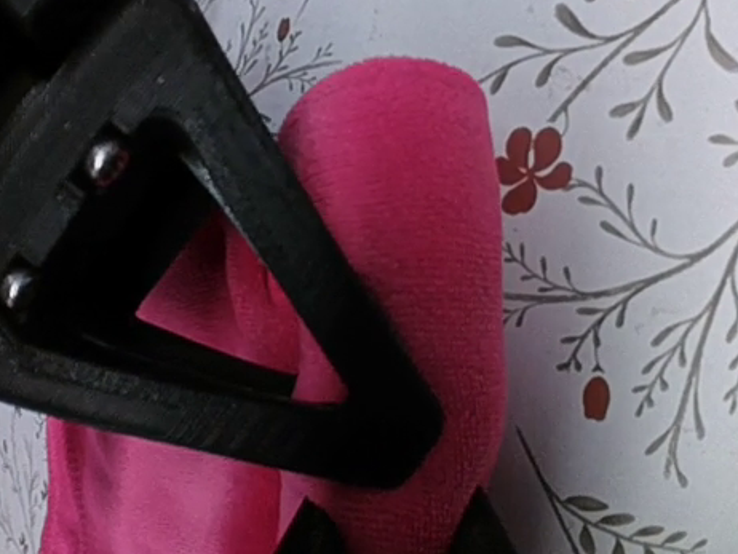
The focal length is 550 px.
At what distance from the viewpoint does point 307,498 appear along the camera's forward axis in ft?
0.28

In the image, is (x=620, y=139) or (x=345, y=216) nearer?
(x=345, y=216)

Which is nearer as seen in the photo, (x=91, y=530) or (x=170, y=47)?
(x=170, y=47)

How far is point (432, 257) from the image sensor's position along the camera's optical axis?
7.7 centimetres

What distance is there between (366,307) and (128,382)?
33 millimetres

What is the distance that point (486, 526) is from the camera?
0.08 metres

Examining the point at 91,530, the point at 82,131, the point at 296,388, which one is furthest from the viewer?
the point at 91,530

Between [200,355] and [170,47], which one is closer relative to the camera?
[170,47]

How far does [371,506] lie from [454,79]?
0.07 m

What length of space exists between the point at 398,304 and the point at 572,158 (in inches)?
2.11

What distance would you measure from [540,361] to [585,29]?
0.07 m

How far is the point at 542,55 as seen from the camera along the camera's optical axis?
0.357 feet

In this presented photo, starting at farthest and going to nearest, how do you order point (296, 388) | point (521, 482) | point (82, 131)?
1. point (521, 482)
2. point (296, 388)
3. point (82, 131)

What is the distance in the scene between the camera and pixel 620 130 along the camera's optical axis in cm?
9.8

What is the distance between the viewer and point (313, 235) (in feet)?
0.23

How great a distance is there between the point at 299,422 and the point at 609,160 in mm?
76

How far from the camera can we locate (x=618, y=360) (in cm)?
9.5

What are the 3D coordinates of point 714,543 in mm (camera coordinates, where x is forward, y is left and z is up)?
(80, -64, -52)

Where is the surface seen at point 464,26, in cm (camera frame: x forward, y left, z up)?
(12.0, -2.3, 6.0)

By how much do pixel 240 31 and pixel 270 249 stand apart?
0.433 feet

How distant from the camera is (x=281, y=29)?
156mm

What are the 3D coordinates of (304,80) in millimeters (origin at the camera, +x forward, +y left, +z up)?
(148, 19, 56)

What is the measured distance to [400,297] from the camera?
0.252 ft
